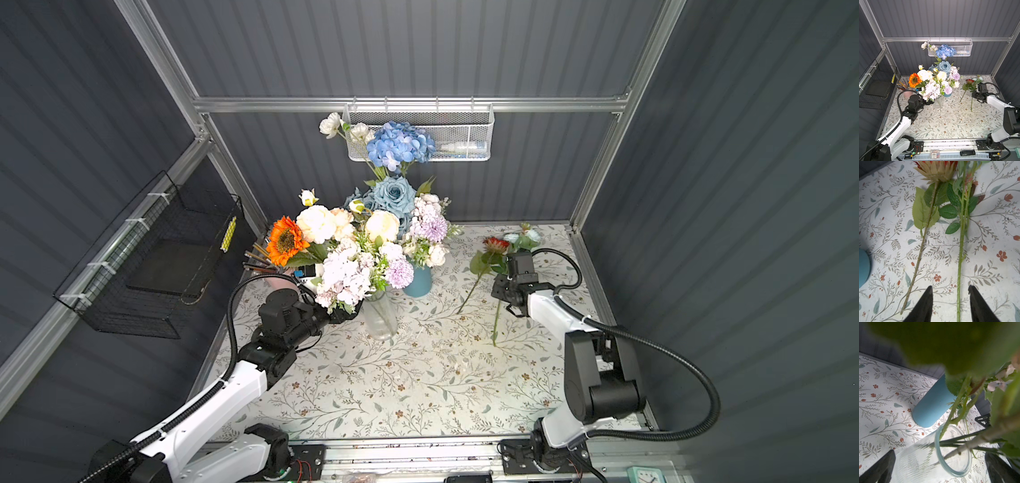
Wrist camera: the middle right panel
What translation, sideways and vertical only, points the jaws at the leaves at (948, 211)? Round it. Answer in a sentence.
The offset is 0 cm to the left and 5 cm up.
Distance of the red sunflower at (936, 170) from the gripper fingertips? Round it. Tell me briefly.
Around 18 cm to the red sunflower at (936, 170).
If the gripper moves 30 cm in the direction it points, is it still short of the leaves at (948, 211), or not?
no
